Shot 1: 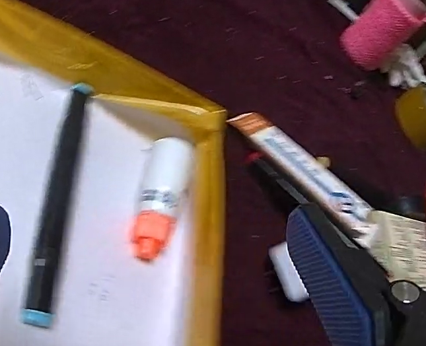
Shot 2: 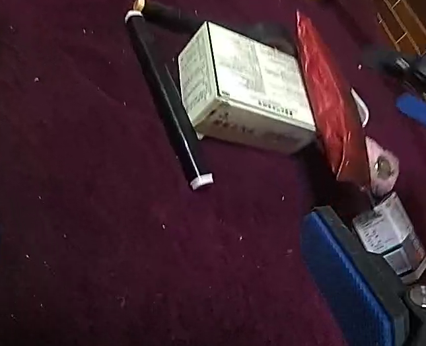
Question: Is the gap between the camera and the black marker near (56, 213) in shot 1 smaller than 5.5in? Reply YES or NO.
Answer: NO

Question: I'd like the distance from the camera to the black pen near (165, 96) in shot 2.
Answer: 10.5in

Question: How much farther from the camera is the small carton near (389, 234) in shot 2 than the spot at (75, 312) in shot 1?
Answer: 5.3in

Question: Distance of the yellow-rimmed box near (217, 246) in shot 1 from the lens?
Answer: 8.2in

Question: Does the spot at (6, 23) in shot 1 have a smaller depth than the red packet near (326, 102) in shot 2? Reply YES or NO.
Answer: YES

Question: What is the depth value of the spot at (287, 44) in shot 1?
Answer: 18.8in

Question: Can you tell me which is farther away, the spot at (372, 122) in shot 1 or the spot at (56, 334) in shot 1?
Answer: The spot at (372, 122) in shot 1

